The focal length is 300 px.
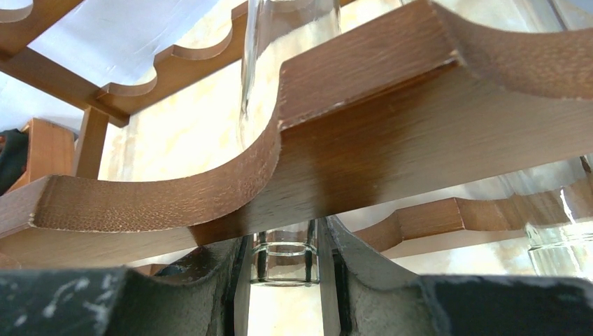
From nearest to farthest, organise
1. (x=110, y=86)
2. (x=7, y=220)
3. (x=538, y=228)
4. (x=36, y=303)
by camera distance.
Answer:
1. (x=36, y=303)
2. (x=7, y=220)
3. (x=538, y=228)
4. (x=110, y=86)

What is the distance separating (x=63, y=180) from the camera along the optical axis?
7.9cm

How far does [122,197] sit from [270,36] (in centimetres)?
7.2

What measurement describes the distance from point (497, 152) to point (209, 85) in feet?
0.978

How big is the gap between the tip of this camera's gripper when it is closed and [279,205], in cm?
8.3

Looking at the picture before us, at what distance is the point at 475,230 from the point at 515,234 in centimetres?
2.6

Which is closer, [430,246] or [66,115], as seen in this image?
[430,246]

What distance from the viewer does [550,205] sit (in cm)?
11.7

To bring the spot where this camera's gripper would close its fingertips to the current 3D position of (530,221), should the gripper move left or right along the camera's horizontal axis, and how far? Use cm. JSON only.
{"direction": "right", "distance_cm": 9.8}

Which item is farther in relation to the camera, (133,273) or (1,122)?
(1,122)

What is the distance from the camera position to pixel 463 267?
0.158m

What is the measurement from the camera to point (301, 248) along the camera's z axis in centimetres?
10.3

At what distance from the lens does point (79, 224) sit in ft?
0.249

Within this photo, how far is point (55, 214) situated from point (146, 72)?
0.362 m

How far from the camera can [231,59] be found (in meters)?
0.303

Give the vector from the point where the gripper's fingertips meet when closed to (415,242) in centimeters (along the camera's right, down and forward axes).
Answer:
(6.0, 1.4, -0.7)

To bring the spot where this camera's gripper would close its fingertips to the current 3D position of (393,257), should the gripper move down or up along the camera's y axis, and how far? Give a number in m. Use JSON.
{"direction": "down", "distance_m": 0.028}

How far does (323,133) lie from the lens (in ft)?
0.151

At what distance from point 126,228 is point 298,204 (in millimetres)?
47

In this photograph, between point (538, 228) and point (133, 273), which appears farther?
point (538, 228)

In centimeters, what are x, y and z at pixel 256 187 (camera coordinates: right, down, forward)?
(-0.8, 0.4, 6.3)

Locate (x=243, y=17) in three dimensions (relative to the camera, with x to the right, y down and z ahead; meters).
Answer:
(-0.047, -0.135, 0.266)

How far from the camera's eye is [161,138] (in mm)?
321

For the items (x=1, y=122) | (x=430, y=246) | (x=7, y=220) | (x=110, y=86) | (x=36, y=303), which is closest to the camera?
(x=36, y=303)

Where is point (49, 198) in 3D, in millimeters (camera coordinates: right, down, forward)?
(-62, 7, 75)

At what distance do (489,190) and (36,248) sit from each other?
7.73 inches

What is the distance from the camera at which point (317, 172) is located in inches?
2.20
